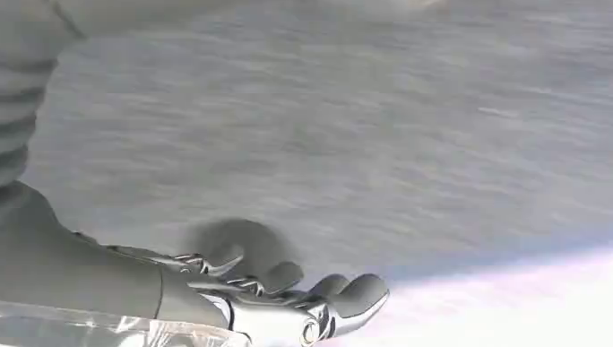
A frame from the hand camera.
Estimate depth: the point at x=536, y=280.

around 45 inches

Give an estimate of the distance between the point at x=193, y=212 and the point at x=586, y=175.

around 37 inches

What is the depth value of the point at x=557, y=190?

around 38 inches

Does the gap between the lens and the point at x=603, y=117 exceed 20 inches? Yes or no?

yes

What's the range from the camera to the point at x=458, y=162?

around 35 inches

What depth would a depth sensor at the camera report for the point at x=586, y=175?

around 37 inches

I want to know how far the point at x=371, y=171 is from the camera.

around 35 inches

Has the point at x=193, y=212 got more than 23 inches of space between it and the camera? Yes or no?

yes

